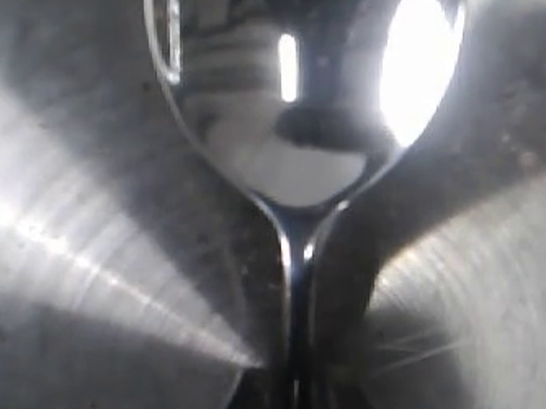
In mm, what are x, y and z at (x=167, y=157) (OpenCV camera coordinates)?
(-14, -6, 109)

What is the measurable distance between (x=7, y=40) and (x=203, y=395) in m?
0.059

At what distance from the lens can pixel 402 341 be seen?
0.395 feet

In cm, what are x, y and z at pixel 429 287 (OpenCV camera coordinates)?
(2.3, 1.2, 11.7)

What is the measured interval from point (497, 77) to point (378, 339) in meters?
0.042

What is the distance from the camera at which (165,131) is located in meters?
0.108

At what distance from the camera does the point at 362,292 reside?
0.387 ft

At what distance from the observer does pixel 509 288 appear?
11.7 cm

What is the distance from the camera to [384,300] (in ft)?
0.388

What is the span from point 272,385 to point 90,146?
0.040 m

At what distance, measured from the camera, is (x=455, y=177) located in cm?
11.1

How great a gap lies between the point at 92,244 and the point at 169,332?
18 mm

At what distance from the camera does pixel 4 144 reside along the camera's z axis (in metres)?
0.108

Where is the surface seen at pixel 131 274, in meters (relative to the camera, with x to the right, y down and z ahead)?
(-0.020, 0.010, 0.116)

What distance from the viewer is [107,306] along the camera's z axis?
118 mm

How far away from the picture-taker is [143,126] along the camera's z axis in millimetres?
107

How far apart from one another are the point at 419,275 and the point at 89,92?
0.173ft
